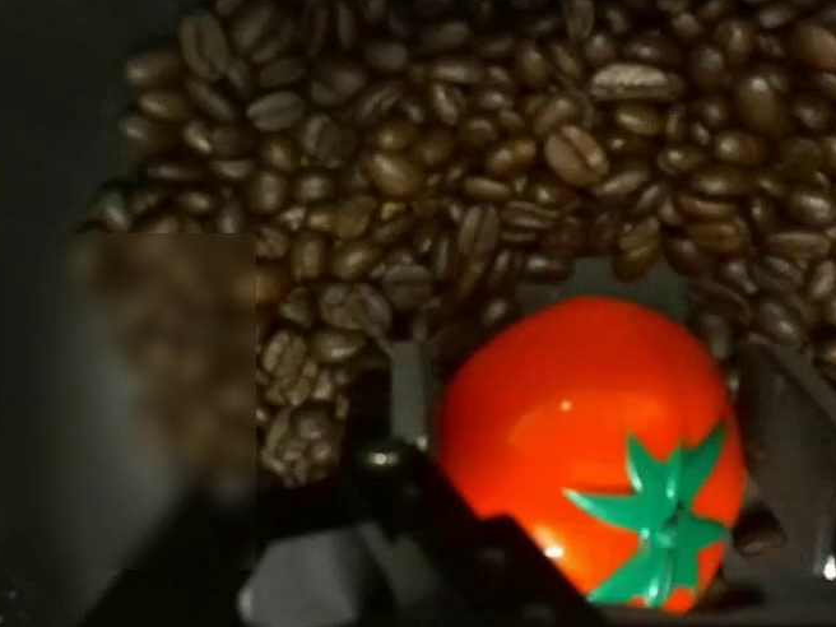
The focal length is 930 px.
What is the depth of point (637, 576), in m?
0.145
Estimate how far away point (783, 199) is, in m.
0.170
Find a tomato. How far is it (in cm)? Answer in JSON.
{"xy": [591, 437], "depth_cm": 14.4}
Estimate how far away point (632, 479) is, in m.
0.143
